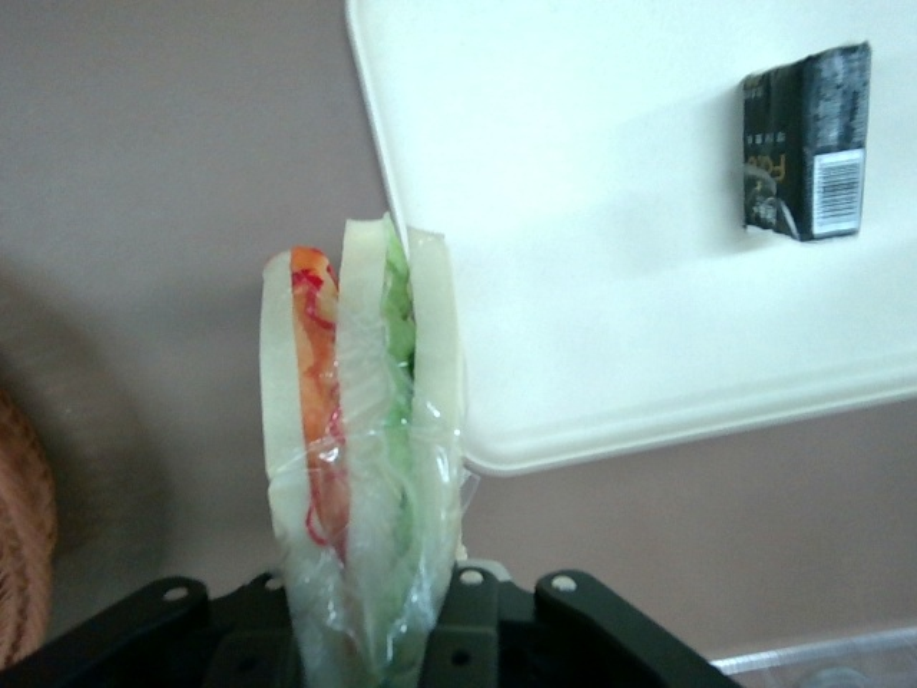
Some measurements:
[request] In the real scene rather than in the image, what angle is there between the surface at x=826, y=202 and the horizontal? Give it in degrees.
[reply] 4 deg
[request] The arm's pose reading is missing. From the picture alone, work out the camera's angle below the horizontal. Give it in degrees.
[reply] 74 deg
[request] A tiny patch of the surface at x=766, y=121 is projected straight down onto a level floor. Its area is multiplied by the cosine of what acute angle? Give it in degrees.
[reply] 87 deg
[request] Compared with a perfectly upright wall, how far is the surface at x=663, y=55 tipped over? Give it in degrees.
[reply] 89 deg
